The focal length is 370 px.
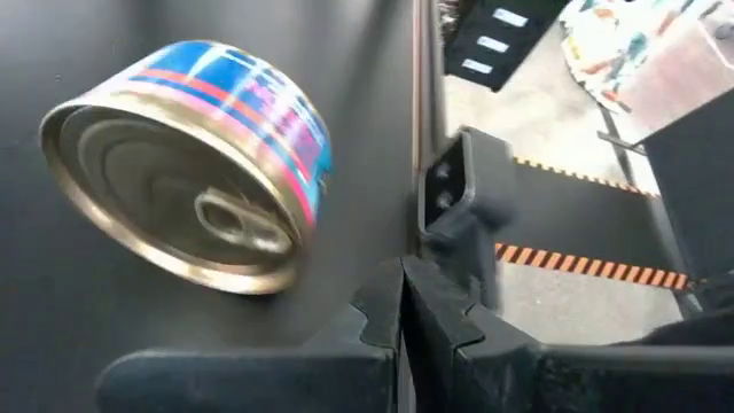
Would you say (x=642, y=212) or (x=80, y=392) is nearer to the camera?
(x=80, y=392)

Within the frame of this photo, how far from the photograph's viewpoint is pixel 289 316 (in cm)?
16.0

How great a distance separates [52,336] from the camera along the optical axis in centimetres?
13.0

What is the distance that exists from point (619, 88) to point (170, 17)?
266.4 centimetres

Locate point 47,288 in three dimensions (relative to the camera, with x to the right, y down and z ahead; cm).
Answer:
(-12.0, 2.9, 13.7)

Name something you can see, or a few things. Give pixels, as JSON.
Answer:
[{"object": "tin", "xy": [188, 172]}]

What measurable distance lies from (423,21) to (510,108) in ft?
5.53

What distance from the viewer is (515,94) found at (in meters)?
1.91

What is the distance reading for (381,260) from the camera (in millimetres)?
187

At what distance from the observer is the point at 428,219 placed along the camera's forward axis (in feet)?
0.61

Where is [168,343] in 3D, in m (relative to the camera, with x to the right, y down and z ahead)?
(-0.077, 0.051, 0.140)

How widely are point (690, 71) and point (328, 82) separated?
362.3 centimetres

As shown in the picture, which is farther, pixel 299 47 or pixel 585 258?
pixel 585 258

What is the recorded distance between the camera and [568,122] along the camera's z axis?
6.371 ft

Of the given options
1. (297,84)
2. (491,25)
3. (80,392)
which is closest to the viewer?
(80,392)

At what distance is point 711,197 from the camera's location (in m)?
1.54

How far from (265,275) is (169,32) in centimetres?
17.0

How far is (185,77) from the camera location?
3.89 inches
